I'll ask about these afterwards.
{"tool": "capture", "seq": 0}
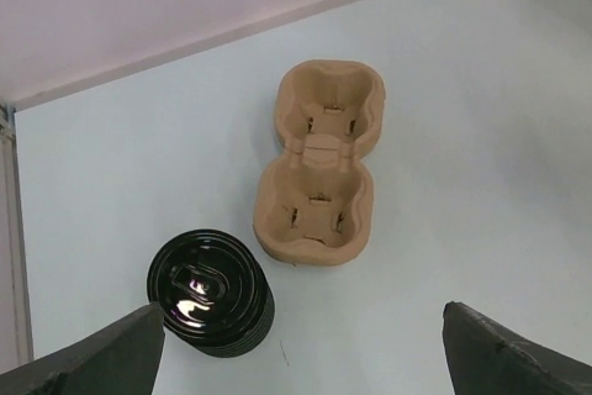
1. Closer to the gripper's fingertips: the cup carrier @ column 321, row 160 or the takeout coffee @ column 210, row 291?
The takeout coffee.
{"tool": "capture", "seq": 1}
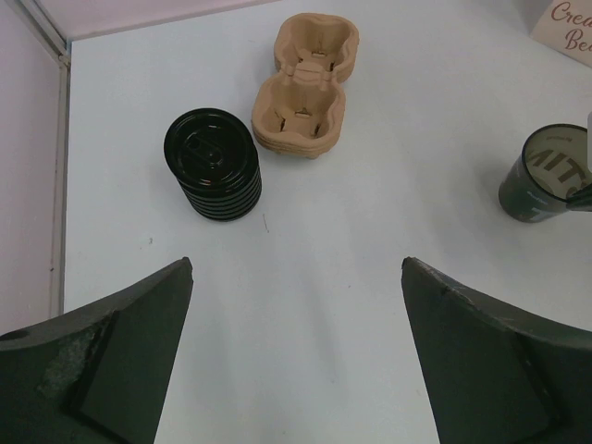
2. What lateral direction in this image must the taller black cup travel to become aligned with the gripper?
Right.
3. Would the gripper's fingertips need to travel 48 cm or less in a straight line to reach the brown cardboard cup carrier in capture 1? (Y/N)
Y.
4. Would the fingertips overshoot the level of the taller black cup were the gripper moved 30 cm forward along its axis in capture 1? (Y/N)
Y.
